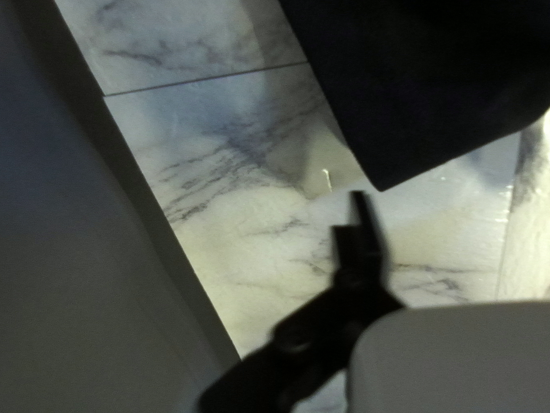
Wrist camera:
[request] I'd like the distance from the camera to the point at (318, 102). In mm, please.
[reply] 156 mm or so.
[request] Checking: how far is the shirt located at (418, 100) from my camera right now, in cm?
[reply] Around 13.0 cm.
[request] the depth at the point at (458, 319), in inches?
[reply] Approximately 3.0 in.
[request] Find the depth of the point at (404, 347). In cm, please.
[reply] 7.3 cm, roughly.
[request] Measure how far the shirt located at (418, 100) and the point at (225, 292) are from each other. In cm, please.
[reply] It's about 15.1 cm.
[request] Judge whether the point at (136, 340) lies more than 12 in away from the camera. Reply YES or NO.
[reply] NO
